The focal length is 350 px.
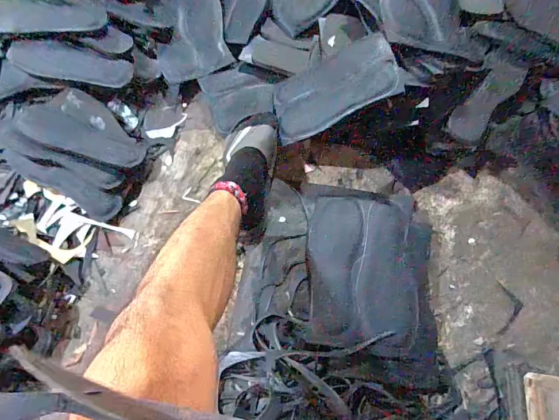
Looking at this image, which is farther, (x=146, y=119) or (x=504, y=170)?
(x=146, y=119)

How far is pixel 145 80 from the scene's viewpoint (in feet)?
2.51

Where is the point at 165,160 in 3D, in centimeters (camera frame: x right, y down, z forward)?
(-23.5, -10.1, 71.3)

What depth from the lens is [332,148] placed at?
0.68m

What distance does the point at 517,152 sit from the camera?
652 millimetres

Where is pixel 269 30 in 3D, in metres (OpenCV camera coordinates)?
(-0.022, -0.401, 0.774)

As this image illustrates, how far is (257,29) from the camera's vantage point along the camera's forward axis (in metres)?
0.78

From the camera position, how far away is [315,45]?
73.9 cm

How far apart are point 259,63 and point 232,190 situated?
375mm

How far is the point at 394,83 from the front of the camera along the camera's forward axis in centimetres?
58.0

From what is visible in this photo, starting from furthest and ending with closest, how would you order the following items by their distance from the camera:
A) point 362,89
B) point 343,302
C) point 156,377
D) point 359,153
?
point 359,153 → point 362,89 → point 343,302 → point 156,377

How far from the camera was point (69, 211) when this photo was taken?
0.69 m

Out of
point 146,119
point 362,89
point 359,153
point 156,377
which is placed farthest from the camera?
point 146,119

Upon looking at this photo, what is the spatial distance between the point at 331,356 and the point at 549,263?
0.42 m

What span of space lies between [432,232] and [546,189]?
221 millimetres

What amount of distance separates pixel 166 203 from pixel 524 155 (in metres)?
0.69

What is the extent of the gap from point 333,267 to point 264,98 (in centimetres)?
38.0

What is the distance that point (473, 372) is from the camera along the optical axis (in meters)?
0.53

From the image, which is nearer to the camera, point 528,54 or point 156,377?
point 156,377

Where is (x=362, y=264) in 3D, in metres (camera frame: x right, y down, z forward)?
(0.136, 0.090, 0.567)

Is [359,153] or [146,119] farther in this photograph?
[146,119]

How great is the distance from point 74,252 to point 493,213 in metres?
0.80

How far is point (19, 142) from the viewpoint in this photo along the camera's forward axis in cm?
70.1
